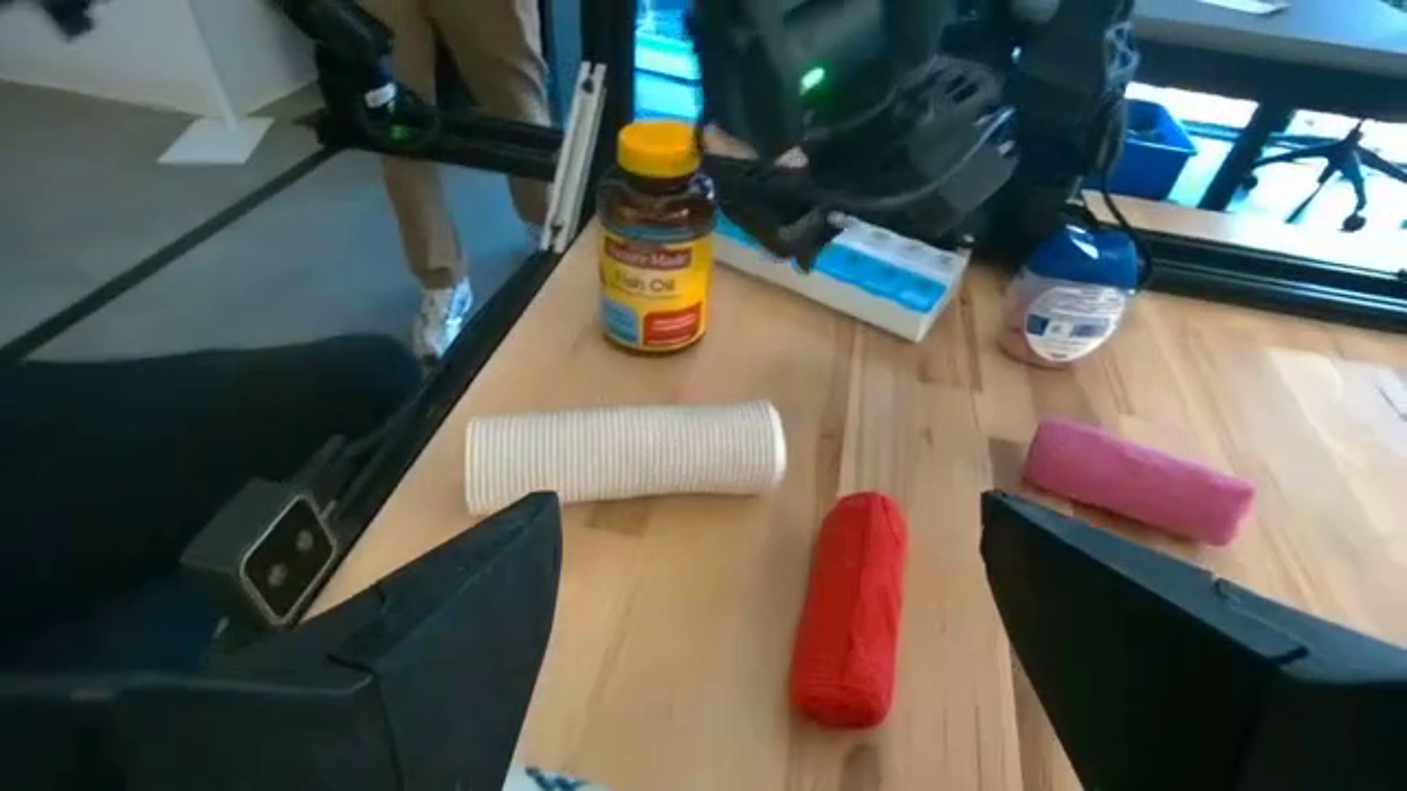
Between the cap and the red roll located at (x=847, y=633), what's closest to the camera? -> The red roll.
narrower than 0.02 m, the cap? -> Nope.
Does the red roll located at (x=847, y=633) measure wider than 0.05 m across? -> Nope.
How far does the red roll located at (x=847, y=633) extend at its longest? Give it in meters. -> Approximately 0.104 m.
